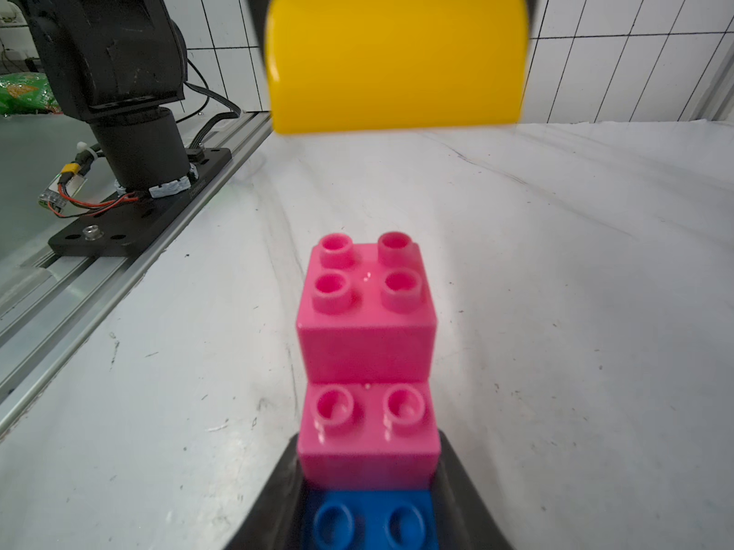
The range from the camera to the point at (x=41, y=217) is 0.273 m.
Taking depth into account, the point at (x=543, y=305) and the point at (x=135, y=200) are 0.327 m apart.
From where the picture was taken, the point at (x=403, y=494) is about 0.074 m away.
The scene depth at the point at (x=649, y=393) is 0.142 m.
The segment joining the point at (x=649, y=393) and the point at (x=322, y=206) has a length of 0.246 m.
